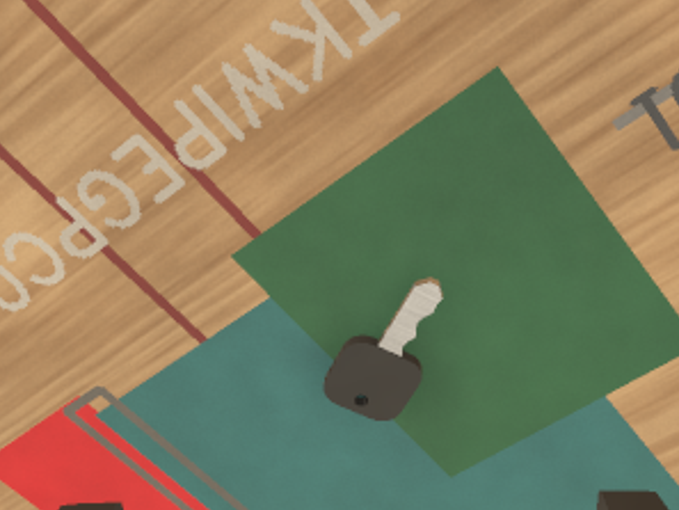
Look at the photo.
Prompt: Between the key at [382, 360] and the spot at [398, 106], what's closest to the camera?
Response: the spot at [398, 106]

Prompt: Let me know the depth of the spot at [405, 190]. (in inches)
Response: 8.2 inches

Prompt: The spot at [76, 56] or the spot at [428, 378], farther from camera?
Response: the spot at [428, 378]

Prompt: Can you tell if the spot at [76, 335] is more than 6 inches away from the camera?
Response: yes

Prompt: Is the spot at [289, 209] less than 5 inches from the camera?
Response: no

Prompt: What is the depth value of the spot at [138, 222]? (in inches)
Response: 8.7 inches

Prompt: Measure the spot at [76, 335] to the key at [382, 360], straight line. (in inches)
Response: 3.3 inches

